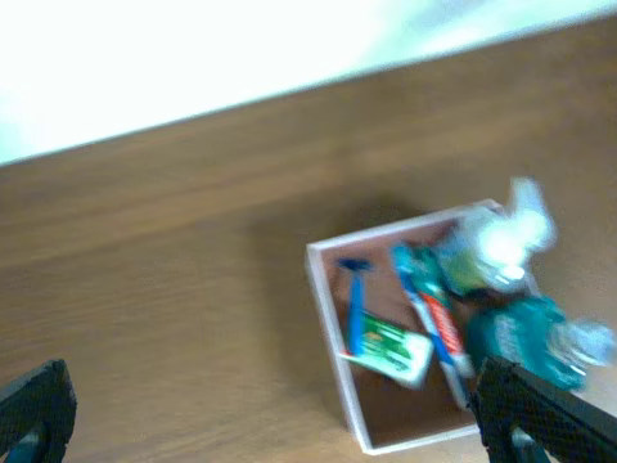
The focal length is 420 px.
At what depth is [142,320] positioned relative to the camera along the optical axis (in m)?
0.480

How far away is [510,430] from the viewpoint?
3.37 inches

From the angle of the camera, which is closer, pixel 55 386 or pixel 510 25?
pixel 55 386

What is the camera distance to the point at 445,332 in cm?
46.0

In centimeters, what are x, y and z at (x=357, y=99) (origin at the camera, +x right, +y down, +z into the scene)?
(6.6, -17.9, 57.3)

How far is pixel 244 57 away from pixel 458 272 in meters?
0.341

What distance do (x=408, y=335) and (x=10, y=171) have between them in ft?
1.802

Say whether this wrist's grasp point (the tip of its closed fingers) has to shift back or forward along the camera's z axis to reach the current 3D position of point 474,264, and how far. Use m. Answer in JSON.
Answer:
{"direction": "forward", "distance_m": 0.310}

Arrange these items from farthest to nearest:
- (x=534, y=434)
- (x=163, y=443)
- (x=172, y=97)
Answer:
(x=172, y=97) → (x=163, y=443) → (x=534, y=434)

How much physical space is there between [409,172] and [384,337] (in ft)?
0.703

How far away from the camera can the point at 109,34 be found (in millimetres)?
403

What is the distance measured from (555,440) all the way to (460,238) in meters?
0.365

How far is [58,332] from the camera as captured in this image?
1.553ft

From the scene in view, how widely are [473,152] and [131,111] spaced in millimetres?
442

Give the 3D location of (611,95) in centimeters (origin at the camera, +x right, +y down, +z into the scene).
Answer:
(40.0, -18.0, 57.8)

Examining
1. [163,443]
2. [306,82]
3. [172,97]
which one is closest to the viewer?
[163,443]

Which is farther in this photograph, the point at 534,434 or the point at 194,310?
the point at 194,310

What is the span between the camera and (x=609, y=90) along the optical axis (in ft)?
1.905

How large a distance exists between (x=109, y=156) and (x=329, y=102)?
1.003 ft

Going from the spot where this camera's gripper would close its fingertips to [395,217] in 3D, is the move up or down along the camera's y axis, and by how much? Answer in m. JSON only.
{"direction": "up", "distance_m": 0.051}

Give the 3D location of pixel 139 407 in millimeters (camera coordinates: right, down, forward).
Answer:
(-189, 196, 452)

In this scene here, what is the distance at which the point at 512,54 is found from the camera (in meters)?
0.597

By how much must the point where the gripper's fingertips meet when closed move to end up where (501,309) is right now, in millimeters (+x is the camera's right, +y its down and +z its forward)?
(192, 40, 316)

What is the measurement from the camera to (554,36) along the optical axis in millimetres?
607

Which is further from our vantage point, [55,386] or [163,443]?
[163,443]

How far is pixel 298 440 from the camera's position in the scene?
446mm

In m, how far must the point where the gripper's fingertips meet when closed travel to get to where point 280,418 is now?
0.396
